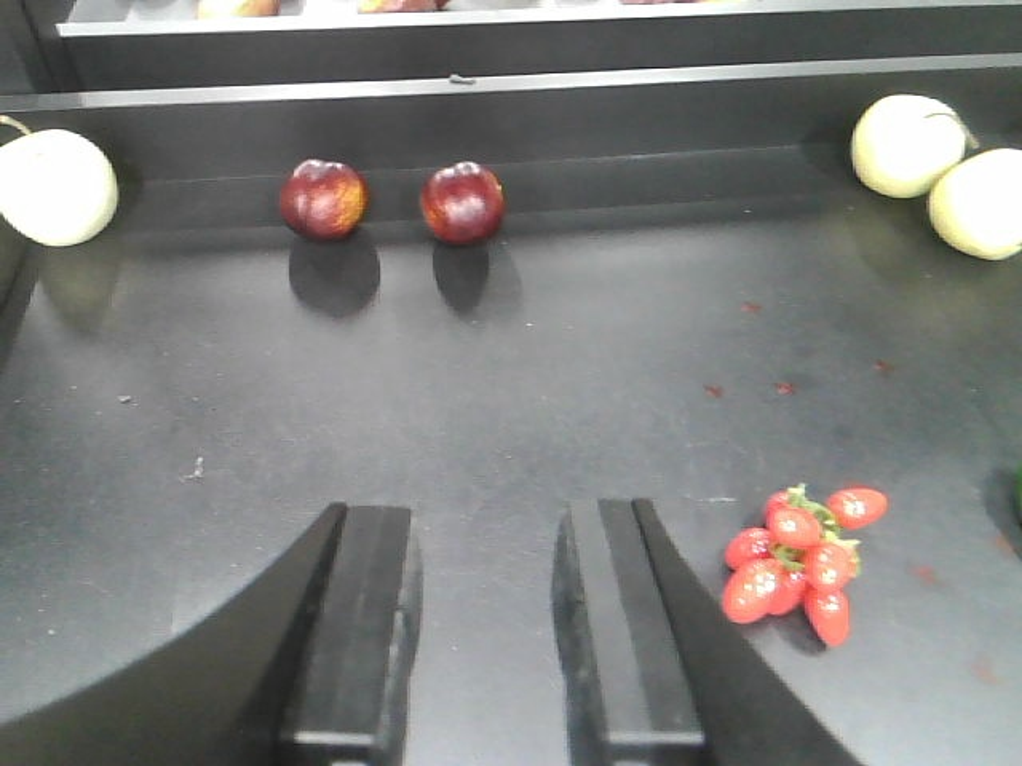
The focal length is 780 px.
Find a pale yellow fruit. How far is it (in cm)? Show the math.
Location: (974, 203)
Edges: (974, 157), (974, 256)
Size in pixels = 256 - 157 = 99 px
Actual size: about 7.5 cm
Depth = focal length * actual size / size in pixels = 780 * 7.5 / 99 = 59.1 cm
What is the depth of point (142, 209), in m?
0.641
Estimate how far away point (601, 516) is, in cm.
11.2
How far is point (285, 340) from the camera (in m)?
0.547
